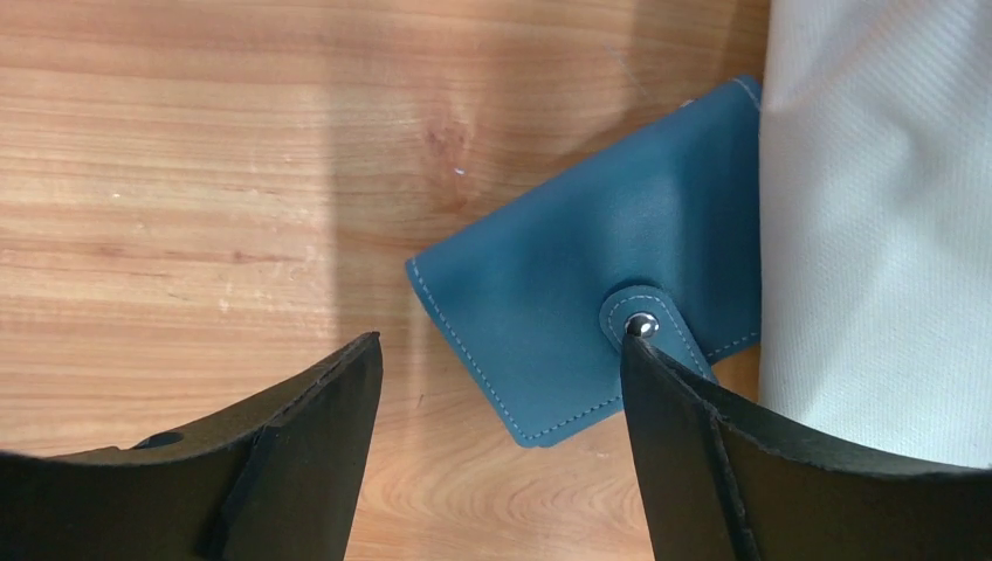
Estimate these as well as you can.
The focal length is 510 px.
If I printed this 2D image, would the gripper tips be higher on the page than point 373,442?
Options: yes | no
yes
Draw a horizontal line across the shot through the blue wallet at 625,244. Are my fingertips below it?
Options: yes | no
yes
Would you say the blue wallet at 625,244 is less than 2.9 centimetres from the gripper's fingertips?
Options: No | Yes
No
